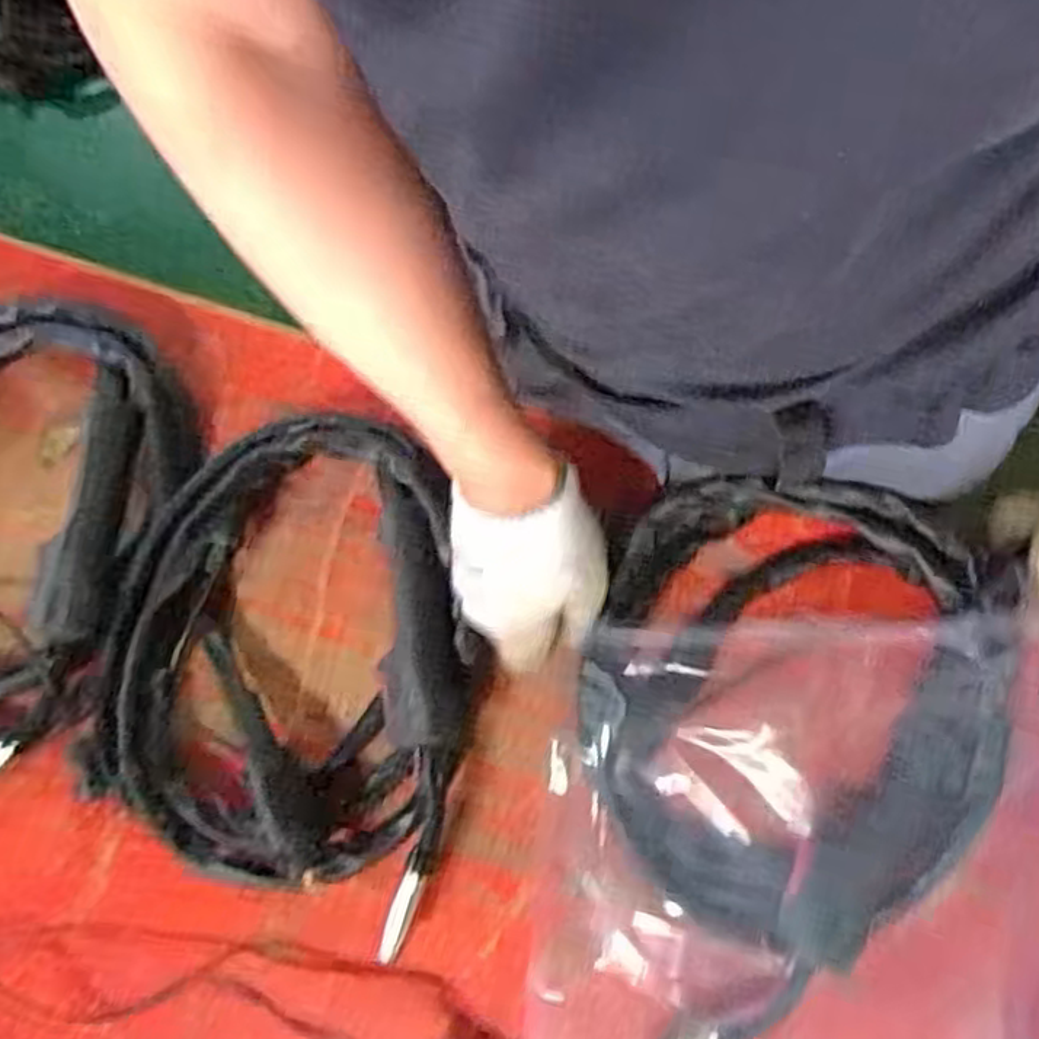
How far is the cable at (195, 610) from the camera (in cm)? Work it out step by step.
Opposite edges: (356, 416), (236, 882)
Actual size: about 30.6 cm
Apparent size = sqrt((356 - 236)^2 + (882 - 416)^2) = 481 px
Focal length: about 960 px
Distance = focal length * actual size / apparent size = 960 * 30.6 / 481 = 61.1 cm
